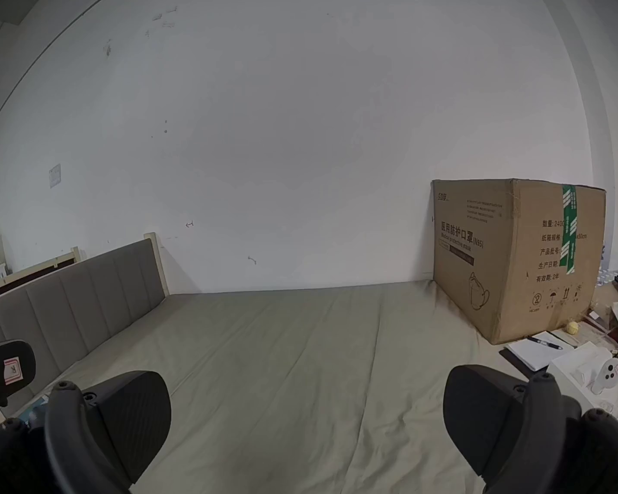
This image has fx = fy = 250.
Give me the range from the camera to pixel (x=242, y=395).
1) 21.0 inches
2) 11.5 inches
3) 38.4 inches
1) 21.0 inches
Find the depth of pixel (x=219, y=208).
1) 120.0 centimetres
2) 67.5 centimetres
1) 120.0 centimetres
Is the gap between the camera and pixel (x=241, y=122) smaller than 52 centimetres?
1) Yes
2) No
2) No
